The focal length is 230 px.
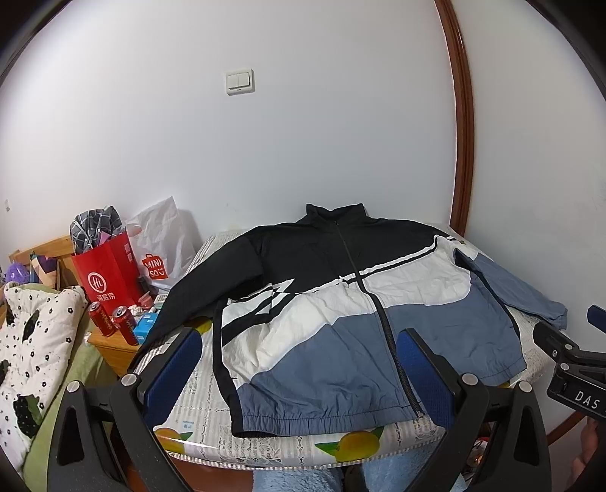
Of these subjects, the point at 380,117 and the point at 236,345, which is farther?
the point at 380,117

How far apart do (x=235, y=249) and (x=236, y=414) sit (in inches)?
16.25

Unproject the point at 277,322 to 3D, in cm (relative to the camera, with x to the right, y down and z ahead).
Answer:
(-3.8, 10.2, 38.2)

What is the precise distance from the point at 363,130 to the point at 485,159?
471 millimetres

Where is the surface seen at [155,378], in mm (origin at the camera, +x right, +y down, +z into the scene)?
(-53, 42, 65)

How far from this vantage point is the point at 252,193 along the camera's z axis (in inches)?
28.50

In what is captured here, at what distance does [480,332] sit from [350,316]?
24.9cm

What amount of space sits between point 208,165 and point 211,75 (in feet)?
1.052

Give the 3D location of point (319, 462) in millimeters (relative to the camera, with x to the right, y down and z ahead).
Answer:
(22, 223, 188)

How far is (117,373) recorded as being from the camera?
609 mm

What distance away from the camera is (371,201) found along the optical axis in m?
0.749

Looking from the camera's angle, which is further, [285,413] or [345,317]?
[345,317]

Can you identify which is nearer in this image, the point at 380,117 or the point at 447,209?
the point at 380,117

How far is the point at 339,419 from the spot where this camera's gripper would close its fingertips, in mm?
186

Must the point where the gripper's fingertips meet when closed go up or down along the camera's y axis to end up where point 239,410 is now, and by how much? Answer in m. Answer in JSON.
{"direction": "down", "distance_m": 0.137}

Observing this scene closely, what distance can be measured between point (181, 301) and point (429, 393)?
44.9cm

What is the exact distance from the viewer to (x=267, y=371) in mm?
293

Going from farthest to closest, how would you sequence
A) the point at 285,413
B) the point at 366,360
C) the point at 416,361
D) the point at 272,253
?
the point at 272,253 > the point at 366,360 > the point at 285,413 > the point at 416,361

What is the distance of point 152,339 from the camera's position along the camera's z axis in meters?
0.323

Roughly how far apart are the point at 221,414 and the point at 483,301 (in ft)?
1.665

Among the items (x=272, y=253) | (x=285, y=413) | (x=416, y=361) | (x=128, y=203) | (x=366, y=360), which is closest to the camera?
(x=416, y=361)

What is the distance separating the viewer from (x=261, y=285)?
1.567 feet

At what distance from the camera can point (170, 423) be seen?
0.216 meters

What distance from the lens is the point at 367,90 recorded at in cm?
57.0

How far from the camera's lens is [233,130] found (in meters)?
0.624

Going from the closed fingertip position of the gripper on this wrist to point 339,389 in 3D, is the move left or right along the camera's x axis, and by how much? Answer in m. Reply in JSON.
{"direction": "right", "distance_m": 0.050}

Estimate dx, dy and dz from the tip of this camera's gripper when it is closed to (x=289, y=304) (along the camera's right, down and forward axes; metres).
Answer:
(-0.017, 0.039, 0.272)
